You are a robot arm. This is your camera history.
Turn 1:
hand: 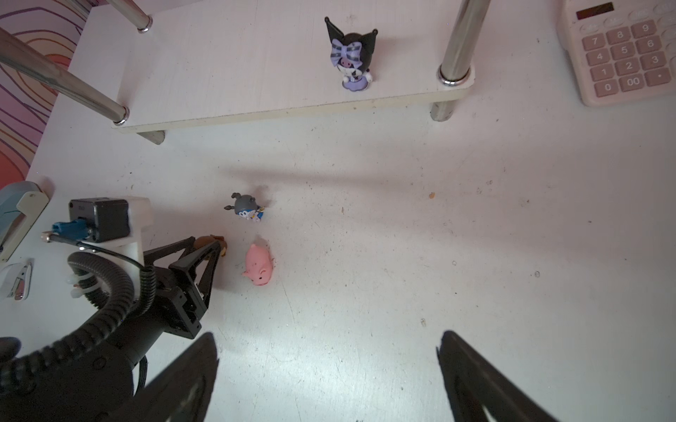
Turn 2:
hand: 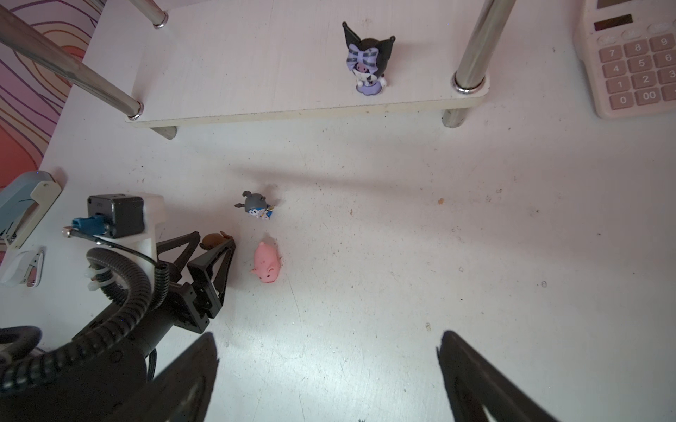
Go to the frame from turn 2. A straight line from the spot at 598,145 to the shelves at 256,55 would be 0.435 meters long.
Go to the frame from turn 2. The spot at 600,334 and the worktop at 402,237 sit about 0.202 meters from each other.
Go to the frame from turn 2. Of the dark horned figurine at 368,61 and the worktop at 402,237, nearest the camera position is the dark horned figurine.
